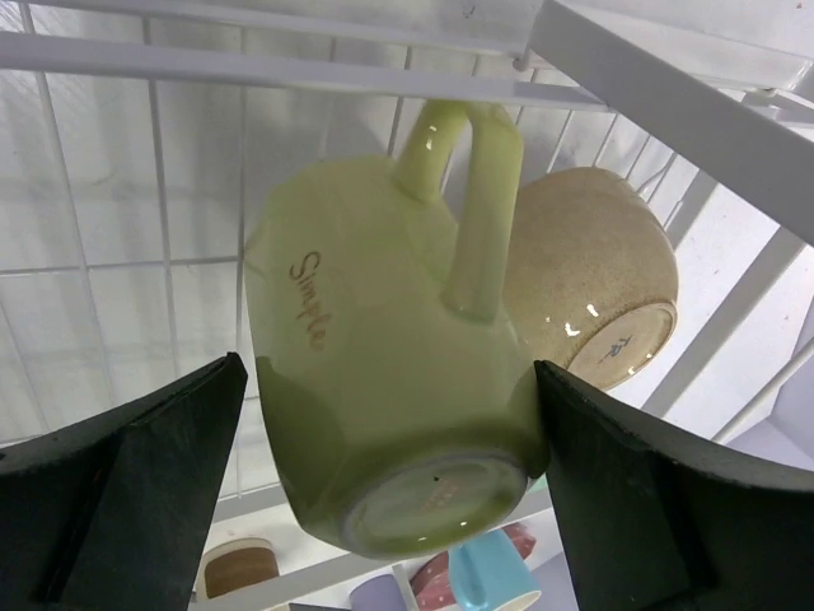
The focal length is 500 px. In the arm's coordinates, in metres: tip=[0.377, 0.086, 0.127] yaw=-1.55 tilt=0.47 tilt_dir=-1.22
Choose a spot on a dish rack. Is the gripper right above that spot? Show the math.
Dish rack: at (725, 105)
Where the gripper would land: (385, 367)
Error right in the picture ≈ 0.070 m
Error up in the picture ≈ 0.076 m
Picture right, in the arm's axes = (cos(yaw), sin(yaw)) = (cos(-1.55), sin(-1.55)) = (0.021, -1.000)
Picture up, in the arm's axes = (-sin(yaw), cos(yaw)) = (1.000, 0.021)
Move = error right × picture right + error up × picture up = 0.070 × (0.021, -1.000) + 0.076 × (1.000, 0.021) = (0.077, -0.068) m
Target = tip + move = (0.377, 0.086) + (0.077, -0.068) = (0.454, 0.018) m
Distance to move = √(0.077² + (-0.068)²) = 0.103 m
Lined up (within 0.02 m)? 0.103 ≥ 0.02, so no
